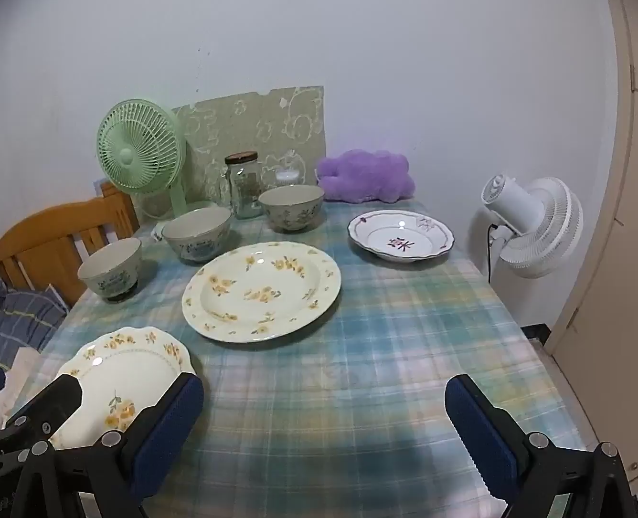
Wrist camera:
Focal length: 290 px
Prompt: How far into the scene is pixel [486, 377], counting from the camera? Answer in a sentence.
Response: It's 24.9 cm away.

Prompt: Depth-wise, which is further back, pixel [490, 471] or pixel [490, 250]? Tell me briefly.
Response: Pixel [490, 250].

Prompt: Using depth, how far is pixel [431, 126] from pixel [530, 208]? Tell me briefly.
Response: Estimated: 31.9 cm.

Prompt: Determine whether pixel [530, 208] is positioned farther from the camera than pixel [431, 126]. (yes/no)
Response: no

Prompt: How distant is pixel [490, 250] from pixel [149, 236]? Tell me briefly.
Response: 84.5 cm or so.

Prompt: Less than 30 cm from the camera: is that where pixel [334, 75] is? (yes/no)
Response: no

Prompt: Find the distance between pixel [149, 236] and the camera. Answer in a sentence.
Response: It's roughly 61.7 cm from the lens.

